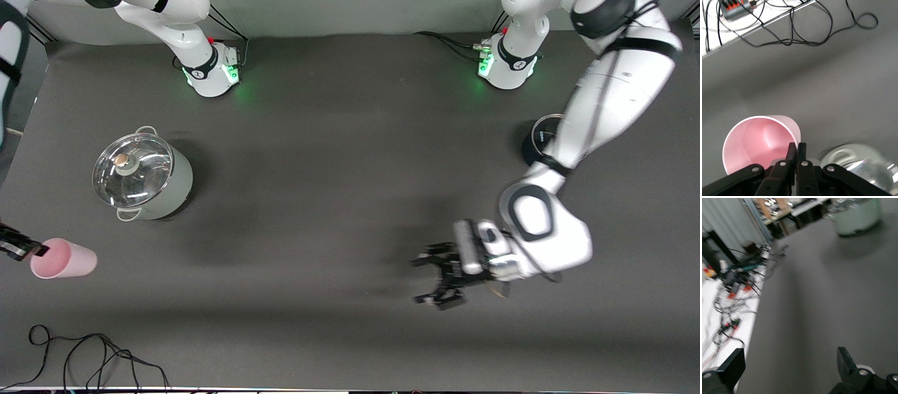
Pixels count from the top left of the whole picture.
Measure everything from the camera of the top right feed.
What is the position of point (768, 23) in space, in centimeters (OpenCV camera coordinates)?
(-10.3, -24.7, 52.3)

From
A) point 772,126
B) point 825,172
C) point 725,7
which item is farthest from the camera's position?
point 725,7

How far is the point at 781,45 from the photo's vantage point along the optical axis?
1.724ft

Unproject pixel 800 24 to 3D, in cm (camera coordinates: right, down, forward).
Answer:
(0.2, -24.2, 51.8)

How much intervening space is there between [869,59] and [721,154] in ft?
1.98

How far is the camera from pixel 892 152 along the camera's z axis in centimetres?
53.4

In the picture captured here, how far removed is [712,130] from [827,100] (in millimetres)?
411

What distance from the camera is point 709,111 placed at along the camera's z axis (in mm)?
552

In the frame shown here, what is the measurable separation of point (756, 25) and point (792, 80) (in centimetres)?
21.6

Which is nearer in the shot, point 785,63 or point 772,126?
point 772,126

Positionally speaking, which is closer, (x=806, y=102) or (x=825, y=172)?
(x=825, y=172)

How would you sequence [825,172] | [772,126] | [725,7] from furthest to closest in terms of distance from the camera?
[725,7] → [772,126] → [825,172]

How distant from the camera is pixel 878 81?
52.0 centimetres

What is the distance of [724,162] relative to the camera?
0.15 meters

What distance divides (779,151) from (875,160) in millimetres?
324

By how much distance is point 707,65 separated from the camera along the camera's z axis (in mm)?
540

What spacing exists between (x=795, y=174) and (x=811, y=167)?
3.0 centimetres

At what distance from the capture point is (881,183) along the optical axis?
0.45m

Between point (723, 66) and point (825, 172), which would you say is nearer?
point (825, 172)

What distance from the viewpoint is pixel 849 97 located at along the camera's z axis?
52.8 centimetres

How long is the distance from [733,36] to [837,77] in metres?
0.37

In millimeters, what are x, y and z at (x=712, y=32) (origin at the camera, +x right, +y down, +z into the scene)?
(-292, -219, 533)

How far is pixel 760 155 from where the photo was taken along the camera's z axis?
191 mm
